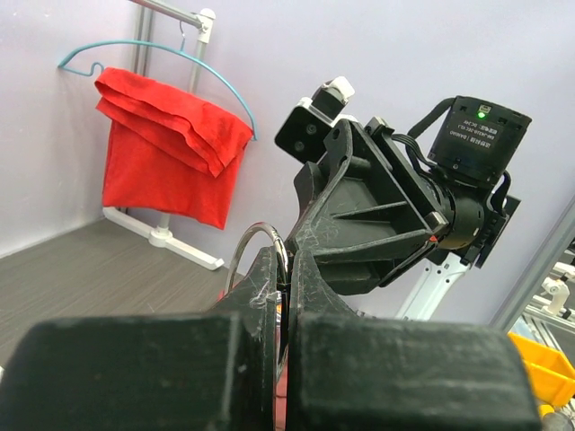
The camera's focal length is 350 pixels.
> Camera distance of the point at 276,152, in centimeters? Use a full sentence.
The distance between the lens and the point at 276,152 is 83.2 centimeters.
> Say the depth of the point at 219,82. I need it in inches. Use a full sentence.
Looking through the camera, the point at 219,82 is about 32.1 inches away.
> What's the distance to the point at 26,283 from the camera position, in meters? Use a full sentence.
The range from the camera to the point at 26,283 is 0.666 meters.
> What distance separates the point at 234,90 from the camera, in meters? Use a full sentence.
Along the camera's viewing axis, the point at 234,90 is 0.806 meters out.
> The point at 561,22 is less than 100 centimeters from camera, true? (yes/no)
yes
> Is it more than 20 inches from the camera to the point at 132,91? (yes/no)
yes
